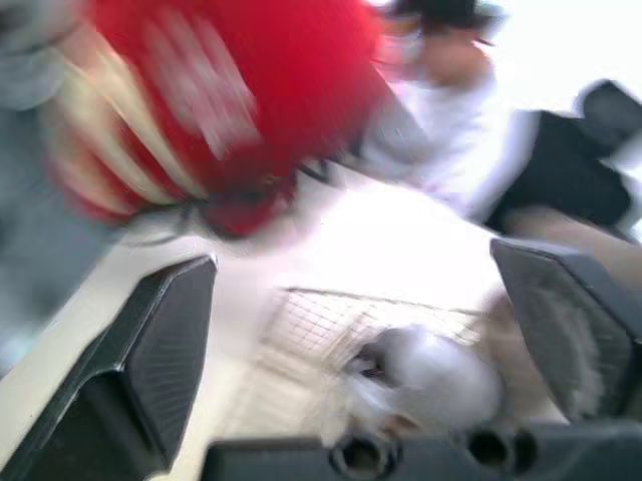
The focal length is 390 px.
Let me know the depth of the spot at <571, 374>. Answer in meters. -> 0.072
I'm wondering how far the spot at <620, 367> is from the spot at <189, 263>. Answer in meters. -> 0.086
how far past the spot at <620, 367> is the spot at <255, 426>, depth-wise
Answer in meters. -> 0.301
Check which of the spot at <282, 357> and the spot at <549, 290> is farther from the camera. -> spot at <282, 357>
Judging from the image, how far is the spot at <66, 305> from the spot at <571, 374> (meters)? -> 0.413
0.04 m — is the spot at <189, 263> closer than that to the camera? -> No.
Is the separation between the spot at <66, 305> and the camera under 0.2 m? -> No.
